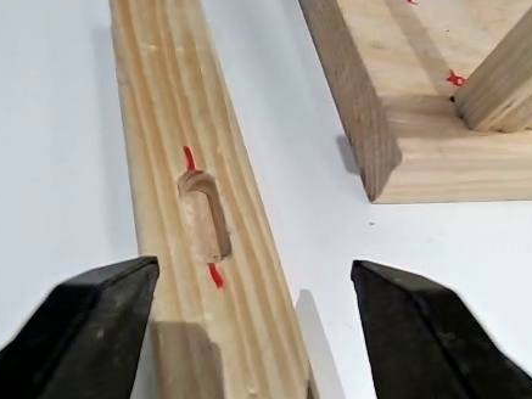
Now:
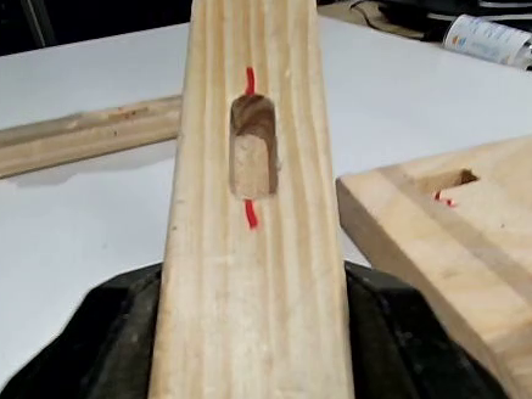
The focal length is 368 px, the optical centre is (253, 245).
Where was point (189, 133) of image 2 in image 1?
moved
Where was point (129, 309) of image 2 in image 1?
on the gripper
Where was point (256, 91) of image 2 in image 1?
moved
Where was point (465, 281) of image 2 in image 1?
[387, 55]
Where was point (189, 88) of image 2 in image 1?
moved
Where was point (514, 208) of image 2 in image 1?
[466, 23]
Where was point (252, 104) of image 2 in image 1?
moved
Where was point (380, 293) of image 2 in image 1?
on the gripper
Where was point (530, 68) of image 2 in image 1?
out of view
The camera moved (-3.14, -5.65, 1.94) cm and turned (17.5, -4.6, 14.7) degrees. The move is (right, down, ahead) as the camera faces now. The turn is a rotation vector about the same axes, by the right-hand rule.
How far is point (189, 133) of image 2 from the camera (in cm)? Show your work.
Match in image 1: it moved, so can't triangulate
Depth by eye: about 9.6 cm
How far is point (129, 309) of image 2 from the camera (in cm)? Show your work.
Match in image 1: it moves with the camera, so can't triangulate
Depth by eye: about 6.9 cm
